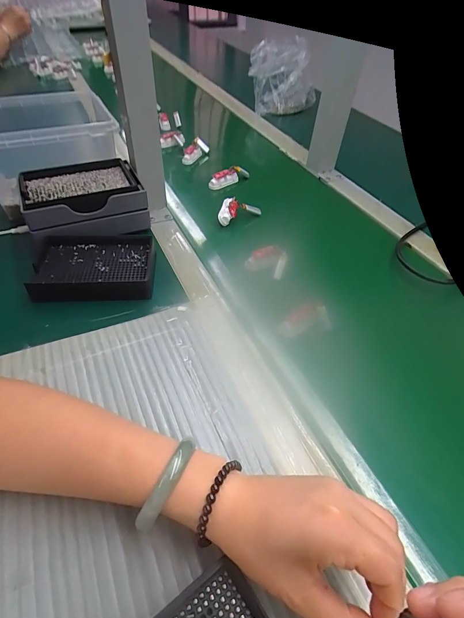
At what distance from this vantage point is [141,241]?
17.60 inches

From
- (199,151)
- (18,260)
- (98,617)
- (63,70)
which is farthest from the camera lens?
(63,70)

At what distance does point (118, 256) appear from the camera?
0.43 meters

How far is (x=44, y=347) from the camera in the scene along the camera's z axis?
351 millimetres

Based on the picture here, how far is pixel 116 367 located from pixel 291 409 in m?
0.17

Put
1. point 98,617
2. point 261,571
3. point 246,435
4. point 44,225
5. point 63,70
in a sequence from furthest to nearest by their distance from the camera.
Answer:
point 63,70 > point 44,225 > point 246,435 > point 98,617 > point 261,571

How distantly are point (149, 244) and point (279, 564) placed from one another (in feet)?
1.21

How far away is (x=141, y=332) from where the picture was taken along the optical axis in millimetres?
372

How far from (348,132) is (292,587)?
2.172 ft

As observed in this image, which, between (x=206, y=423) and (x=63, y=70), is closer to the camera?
(x=206, y=423)

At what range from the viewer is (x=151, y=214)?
1.703 ft

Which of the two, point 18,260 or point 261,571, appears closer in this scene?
point 261,571

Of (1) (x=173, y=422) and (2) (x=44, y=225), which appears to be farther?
(2) (x=44, y=225)

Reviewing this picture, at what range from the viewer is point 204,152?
68.4 centimetres

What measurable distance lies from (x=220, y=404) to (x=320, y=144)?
1.723ft

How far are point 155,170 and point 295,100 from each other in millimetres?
575

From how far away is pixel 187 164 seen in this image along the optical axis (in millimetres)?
664

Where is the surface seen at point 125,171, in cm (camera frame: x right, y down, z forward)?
(-15.5, -20.1, 49.1)

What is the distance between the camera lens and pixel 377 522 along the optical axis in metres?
0.19

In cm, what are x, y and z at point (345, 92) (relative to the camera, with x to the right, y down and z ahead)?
(18.8, -35.8, 55.8)

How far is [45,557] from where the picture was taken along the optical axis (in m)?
0.23

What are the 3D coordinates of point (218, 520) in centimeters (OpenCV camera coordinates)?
(-0.8, 12.8, 20.4)

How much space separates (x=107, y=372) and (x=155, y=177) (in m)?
0.31
